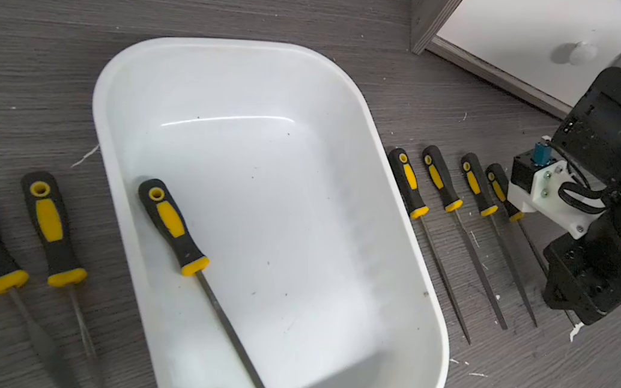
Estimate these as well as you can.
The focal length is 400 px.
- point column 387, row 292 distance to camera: 28.5cm
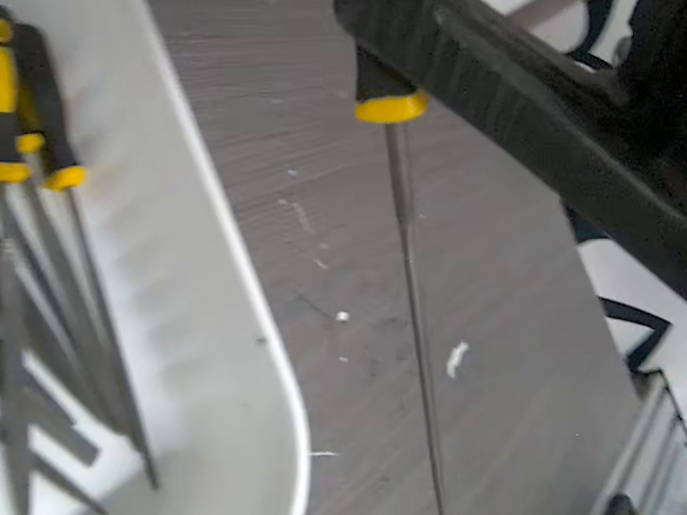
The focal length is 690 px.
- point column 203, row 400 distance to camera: 26.5cm
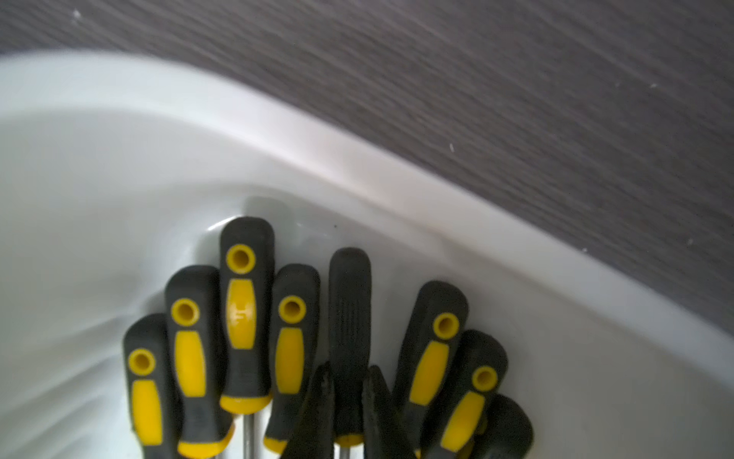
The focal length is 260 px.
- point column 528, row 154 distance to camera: 9.6cm
